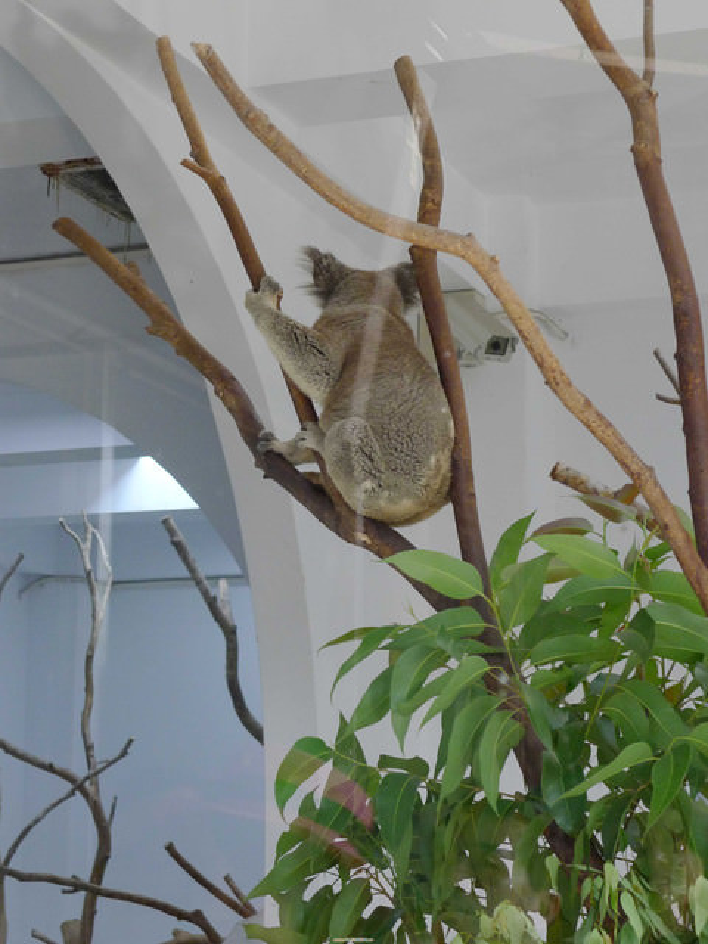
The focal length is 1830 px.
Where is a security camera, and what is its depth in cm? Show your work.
Pixel: (478, 329)
Edge pixels: (452, 292), (502, 363)
Size in pixels = sqrt((502 - 452)^2 + (363 - 292)^2) = 87 px
True size ≈ 19.3 cm
Distance = focal length * true size / size in pixels = 1830 * 19.3 / 87 = 406.0 cm
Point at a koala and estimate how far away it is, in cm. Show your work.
Pixel: (362, 390)
Edge pixels: (309, 248), (412, 522)
Size in pixels = sqrt((412 - 309)^2 + (522 - 248)^2) = 293 px
True size ≈ 67.1 cm
Distance = focal length * true size / size in pixels = 1830 * 67.1 / 293 = 419.1 cm
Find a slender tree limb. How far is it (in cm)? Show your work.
Pixel: (438, 322)
Edge pixels: (407, 56), (487, 614)
Size in pixels = sqrt((487 - 407)^2 + (614 - 56)^2) = 564 px
True size ≈ 118.7 cm
Distance = focal length * true size / size in pixels = 1830 * 118.7 / 564 = 385.1 cm
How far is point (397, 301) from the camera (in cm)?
425.8
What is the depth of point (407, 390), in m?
4.125
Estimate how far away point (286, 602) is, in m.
4.995
